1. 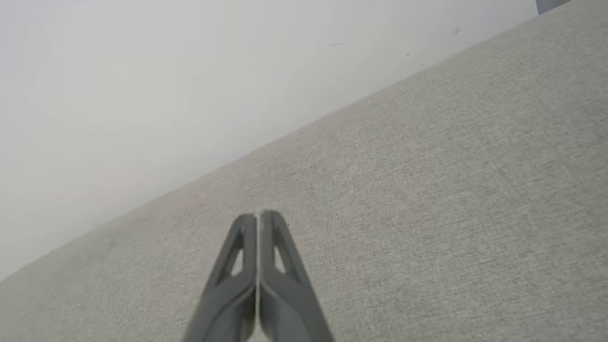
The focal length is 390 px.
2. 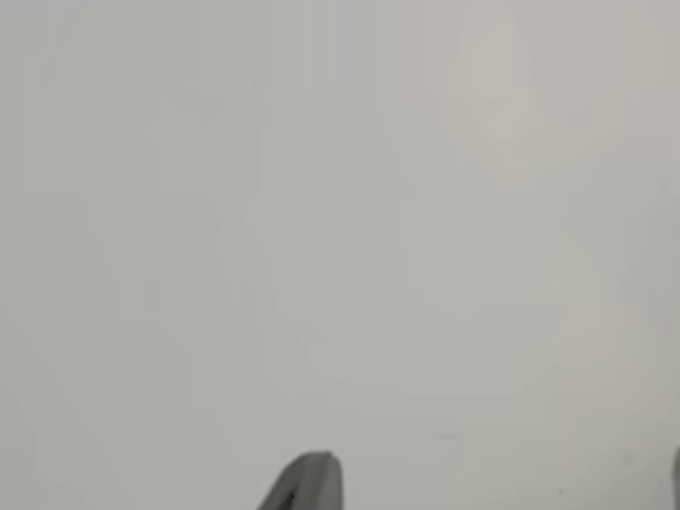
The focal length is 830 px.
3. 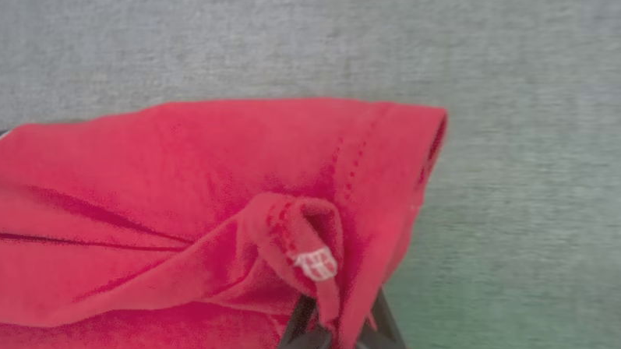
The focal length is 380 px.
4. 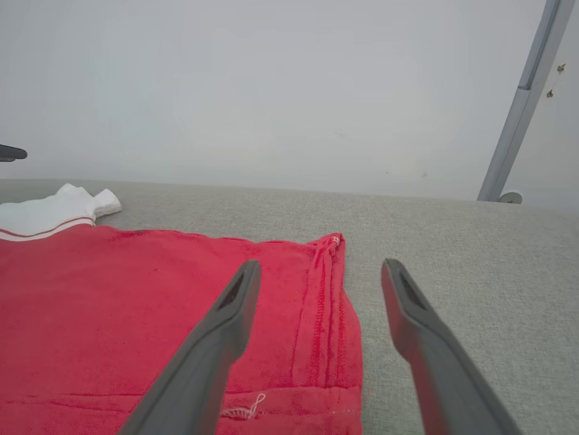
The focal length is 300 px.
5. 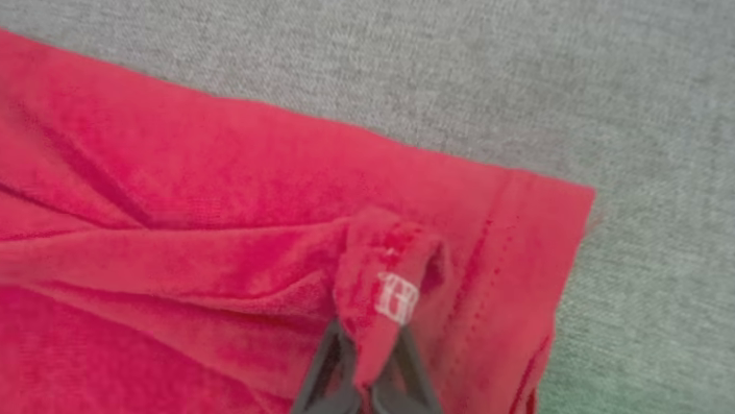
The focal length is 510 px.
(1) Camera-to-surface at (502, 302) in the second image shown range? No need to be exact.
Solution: ~44 centimetres
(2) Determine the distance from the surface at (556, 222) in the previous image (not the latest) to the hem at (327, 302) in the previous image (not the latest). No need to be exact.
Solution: ~29 centimetres
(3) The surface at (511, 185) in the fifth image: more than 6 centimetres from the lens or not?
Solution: yes
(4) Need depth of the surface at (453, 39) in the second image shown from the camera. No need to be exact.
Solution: ~40 centimetres
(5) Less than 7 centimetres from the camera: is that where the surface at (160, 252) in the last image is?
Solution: no
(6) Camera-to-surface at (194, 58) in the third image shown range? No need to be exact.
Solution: ~14 centimetres
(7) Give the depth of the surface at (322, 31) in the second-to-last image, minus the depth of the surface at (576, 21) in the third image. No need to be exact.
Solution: 29 centimetres
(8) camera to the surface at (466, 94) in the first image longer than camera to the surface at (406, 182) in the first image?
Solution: yes
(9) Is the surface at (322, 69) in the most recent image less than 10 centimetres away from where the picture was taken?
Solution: no
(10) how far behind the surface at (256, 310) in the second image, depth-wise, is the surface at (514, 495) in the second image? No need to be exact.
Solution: ~9 centimetres
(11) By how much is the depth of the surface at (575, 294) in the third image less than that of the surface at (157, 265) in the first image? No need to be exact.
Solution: 25 centimetres
